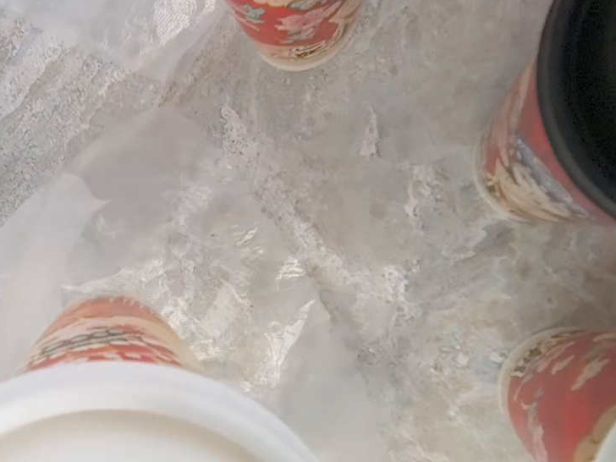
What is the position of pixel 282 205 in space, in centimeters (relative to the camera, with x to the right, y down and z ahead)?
(-1.8, -1.3, 35.3)

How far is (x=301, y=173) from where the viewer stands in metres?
0.354

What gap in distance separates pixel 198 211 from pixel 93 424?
285mm

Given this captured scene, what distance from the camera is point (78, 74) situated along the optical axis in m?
0.361

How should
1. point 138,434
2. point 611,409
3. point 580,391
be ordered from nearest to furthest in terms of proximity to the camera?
point 138,434, point 611,409, point 580,391

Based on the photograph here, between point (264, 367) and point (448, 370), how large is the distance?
9.9 centimetres

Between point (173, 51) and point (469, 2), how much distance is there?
15.9 centimetres

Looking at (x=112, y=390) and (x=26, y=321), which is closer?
(x=112, y=390)

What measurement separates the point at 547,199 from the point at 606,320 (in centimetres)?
13.2

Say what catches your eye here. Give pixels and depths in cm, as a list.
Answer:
- plastic carrier bag (140, 209): 35.6 cm

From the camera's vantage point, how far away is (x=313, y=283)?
1.148 feet

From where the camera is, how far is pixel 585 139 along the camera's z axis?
0.591ft

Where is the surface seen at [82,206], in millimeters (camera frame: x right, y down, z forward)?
(-147, -17, 356)

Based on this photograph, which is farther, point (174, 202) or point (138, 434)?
point (174, 202)

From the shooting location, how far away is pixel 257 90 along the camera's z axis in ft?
1.172

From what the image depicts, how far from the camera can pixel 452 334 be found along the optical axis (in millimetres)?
346

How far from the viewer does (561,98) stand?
7.06 inches

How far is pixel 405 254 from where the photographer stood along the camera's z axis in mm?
350
